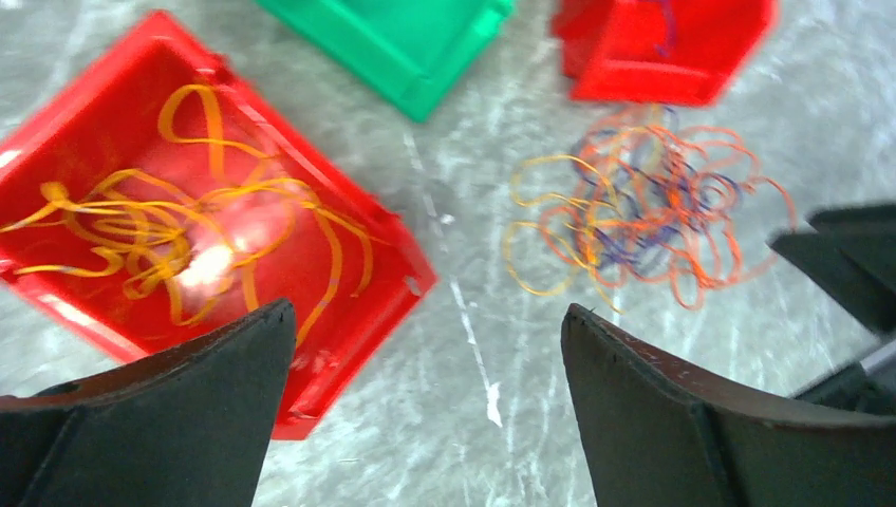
How far to go forward till I'm level with the small red bin at (651, 50)? A rough figure will do. Tell me briefly.
About 0.27 m along the axis.
So how far away from us is the red tray at (91, 136) in this picture? A rough figure will do. Tell me briefly.
Close to 0.19 m.
My fingers vs the small red bin at (651, 50): how far apart, left to right? A rough figure will do. Tell me briefly.
Just about 0.16 m right.
Is the red tray at (91, 136) to your left, gripper-wise?
yes
